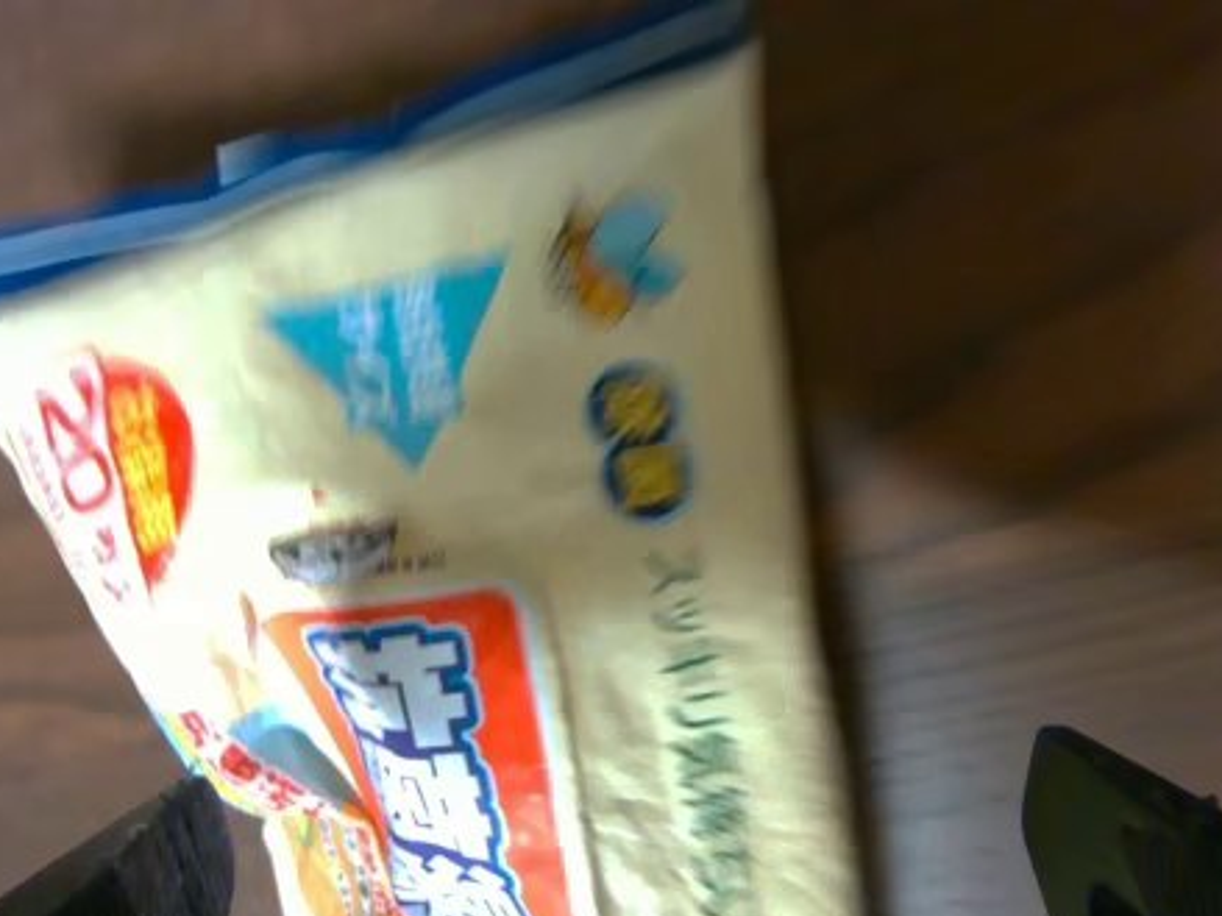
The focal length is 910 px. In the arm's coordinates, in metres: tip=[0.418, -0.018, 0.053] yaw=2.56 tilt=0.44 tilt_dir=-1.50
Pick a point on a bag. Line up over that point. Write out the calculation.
Bag: at (371, 377)
Where the gripper would land: (695, 674)
Error right in the picture ≈ -0.035 m
Error up in the picture ≈ 0.049 m
Picture right, in the arm's axes = (cos(yaw), sin(yaw)) = (cos(2.56), sin(2.56)) = (-0.836, 0.549)
Picture up, in the arm's axes = (-sin(yaw), cos(yaw)) = (-0.549, -0.836)
Move = error right × picture right + error up × picture up = -0.035 × (-0.836, 0.549) + 0.049 × (-0.549, -0.836) = (0.002, -0.060) m
Goal = tip + move = (0.418, -0.018) + (0.002, -0.060) = (0.420, -0.078) m
Length of the move = √(0.002² + (-0.060)²) = 0.060 m
Lined up to begin with (within 0.02 m)? 0.060 ≥ 0.02, so no
